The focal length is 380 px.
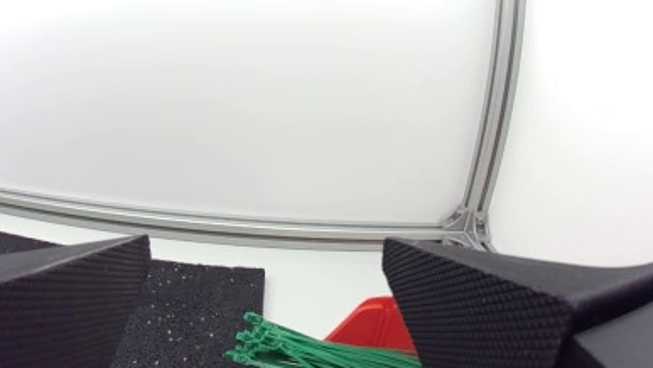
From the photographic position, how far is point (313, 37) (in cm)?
55.8

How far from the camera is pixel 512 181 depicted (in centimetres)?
58.9

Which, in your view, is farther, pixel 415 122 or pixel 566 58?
pixel 415 122

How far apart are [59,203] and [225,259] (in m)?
0.330

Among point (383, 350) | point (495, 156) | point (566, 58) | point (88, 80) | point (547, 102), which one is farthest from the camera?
point (495, 156)

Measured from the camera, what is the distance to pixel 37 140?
55.6 cm

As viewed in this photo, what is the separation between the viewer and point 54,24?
48.1 cm

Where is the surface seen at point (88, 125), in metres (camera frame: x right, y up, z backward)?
(-0.405, 0.094, -0.561)

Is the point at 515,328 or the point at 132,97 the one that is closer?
the point at 515,328

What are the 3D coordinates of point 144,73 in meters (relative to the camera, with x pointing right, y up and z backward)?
(-0.287, 0.174, -0.541)

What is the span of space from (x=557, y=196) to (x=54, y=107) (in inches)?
32.12

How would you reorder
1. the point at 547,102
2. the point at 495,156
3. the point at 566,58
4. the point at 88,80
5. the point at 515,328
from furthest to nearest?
1. the point at 495,156
2. the point at 88,80
3. the point at 547,102
4. the point at 566,58
5. the point at 515,328

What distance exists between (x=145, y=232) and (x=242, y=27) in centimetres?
37.7

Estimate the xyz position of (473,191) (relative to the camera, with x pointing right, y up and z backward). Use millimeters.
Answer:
(267, -18, -661)

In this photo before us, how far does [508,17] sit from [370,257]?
462 mm

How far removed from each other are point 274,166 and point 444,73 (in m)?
0.327

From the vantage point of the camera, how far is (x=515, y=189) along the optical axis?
1.903 feet

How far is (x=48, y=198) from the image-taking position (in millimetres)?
580

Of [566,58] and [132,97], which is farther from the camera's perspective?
[132,97]

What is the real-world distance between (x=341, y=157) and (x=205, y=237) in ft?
0.871

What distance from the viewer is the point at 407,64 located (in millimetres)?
593

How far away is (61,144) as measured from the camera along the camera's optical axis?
56.5cm

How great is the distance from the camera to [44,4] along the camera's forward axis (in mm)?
462
